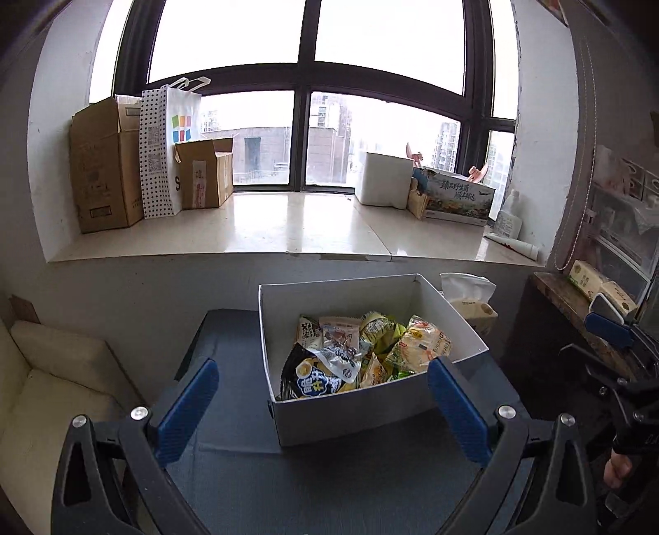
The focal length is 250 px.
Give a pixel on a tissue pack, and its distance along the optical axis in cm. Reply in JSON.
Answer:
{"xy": [472, 307], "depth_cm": 44.0}

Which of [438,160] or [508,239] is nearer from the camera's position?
[508,239]

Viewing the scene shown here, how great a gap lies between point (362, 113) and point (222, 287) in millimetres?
828

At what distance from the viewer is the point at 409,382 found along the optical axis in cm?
25.7

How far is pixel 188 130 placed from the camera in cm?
64.2

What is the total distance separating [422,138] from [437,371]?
1.084 meters

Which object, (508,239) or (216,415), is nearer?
(216,415)

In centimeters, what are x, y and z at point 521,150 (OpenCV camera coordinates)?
(68.3, -46.8, 58.7)

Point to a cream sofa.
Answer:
(50,391)

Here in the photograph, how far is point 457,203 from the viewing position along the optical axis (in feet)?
2.464

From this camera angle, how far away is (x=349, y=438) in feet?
0.973

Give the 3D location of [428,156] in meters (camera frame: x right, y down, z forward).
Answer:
(0.449, -0.558, 0.927)

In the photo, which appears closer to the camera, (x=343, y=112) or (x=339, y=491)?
(x=339, y=491)

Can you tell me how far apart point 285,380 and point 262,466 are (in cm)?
12.1

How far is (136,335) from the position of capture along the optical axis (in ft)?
1.707

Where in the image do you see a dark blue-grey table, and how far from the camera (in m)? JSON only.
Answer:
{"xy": [330, 486], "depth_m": 0.237}

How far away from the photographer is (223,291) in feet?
1.588

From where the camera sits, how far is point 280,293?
396mm

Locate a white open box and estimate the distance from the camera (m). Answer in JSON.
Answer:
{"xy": [350, 424], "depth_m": 0.280}

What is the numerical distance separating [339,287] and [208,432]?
1.000 feet

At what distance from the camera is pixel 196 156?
0.594 meters
